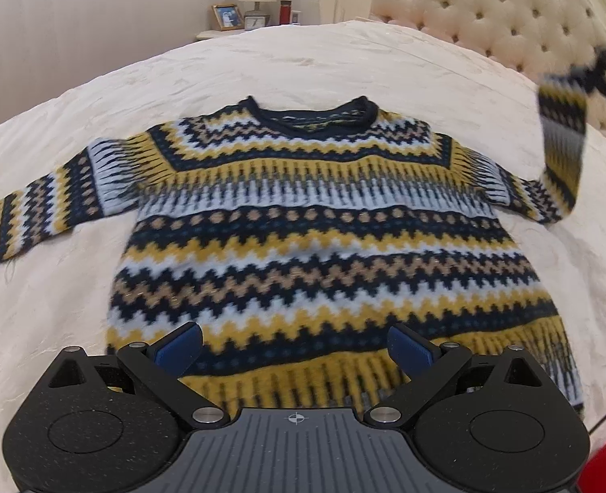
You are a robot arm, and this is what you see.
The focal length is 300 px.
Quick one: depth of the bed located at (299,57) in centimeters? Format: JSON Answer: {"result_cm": 54.3}
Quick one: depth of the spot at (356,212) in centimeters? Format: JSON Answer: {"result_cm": 25.0}
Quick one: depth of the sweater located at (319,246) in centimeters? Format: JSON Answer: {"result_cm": 21.5}
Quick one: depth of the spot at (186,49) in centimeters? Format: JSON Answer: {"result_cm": 55.3}
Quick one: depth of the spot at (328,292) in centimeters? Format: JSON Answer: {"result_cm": 19.3}
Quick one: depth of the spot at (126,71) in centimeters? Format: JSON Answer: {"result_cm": 45.3}
